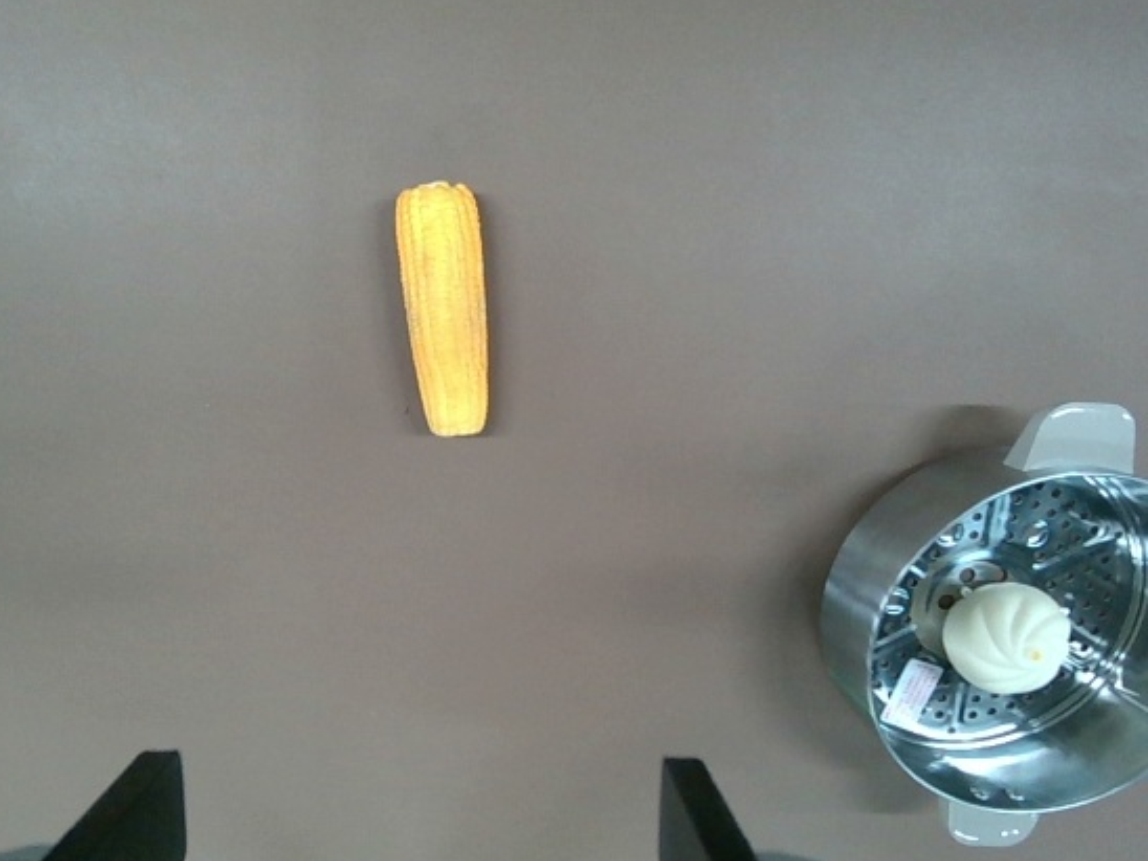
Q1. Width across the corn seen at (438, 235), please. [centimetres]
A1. Approximately 4.7 centimetres

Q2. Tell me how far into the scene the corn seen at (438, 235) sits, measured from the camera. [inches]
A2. Approximately 18.7 inches

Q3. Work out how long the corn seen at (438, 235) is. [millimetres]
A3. Approximately 153 millimetres

